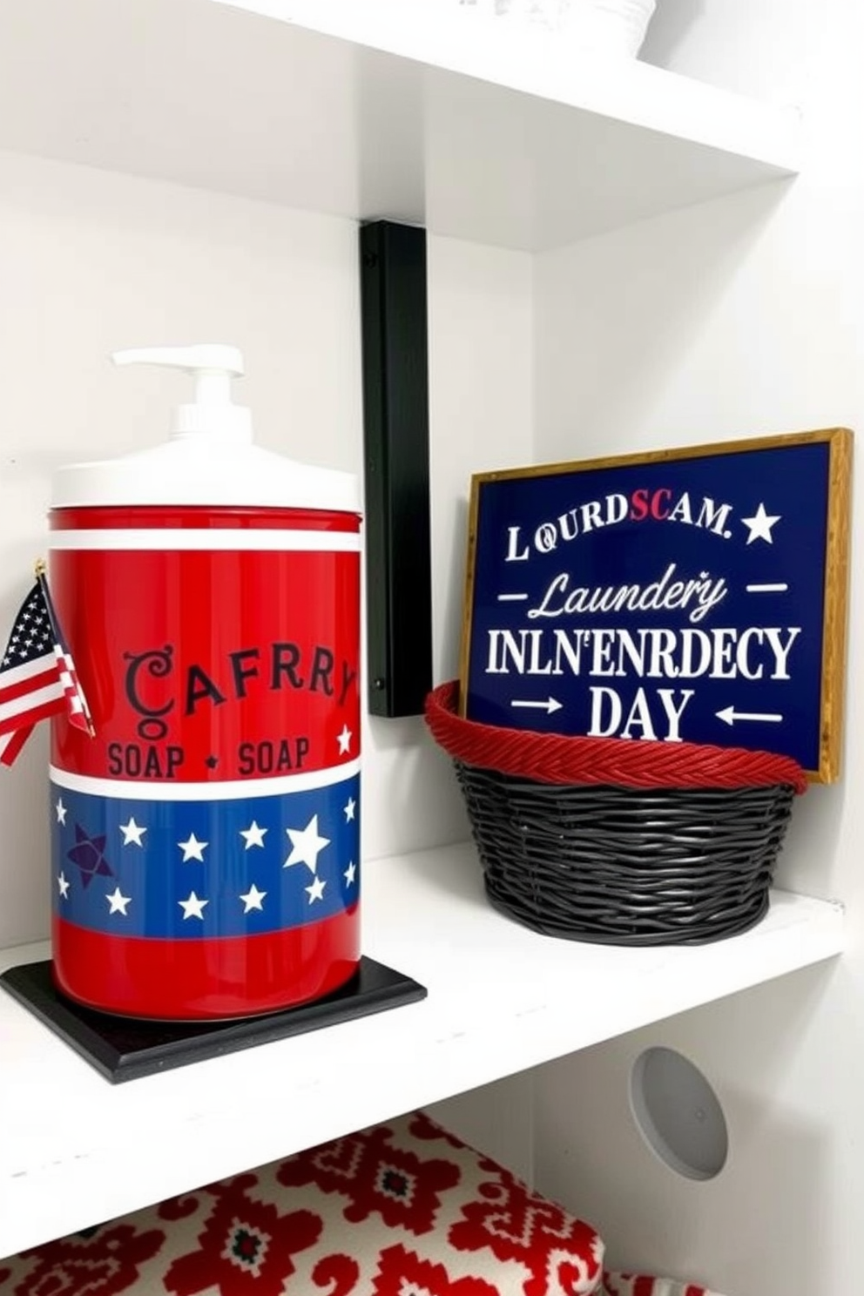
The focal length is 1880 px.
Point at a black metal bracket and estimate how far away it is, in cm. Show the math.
Pixel: (395, 469)
Endpoints: (388, 220), (399, 714)
Size in the image = sqrt((399 - 388)**2 + (714 - 220)**2) = 494 px
Real size ~ 24.5 cm
Depth = focal length * real size / size in the image = 1880 * 24.5 / 494 = 93.2 cm
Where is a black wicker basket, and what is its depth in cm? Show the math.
Pixel: (621, 830)
Endpoints: (465, 796), (773, 863)
Size in the image = sqrt((773 - 465)**2 + (863 - 796)**2) = 315 px
Real size ~ 13.3 cm
Depth = focal length * real size / size in the image = 1880 * 13.3 / 315 = 79.4 cm
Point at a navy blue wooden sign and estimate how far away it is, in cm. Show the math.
Pixel: (667, 597)
Endpoints: (465, 608), (846, 581)
Size in the image = sqrt((846 - 465)**2 + (608 - 581)**2) = 382 px
Real size ~ 17.4 cm
Depth = focal length * real size / size in the image = 1880 * 17.4 / 382 = 85.6 cm
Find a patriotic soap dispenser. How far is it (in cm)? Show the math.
Pixel: (205, 719)
Endpoints: (205, 1015), (210, 347)
Size in the image = sqrt((210 - 205)**2 + (1015 - 347)**2) = 668 px
Real size ~ 24.9 cm
Depth = focal length * real size / size in the image = 1880 * 24.9 / 668 = 70.1 cm
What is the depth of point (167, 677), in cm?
69.3
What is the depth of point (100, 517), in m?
0.70
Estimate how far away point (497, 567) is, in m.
0.93
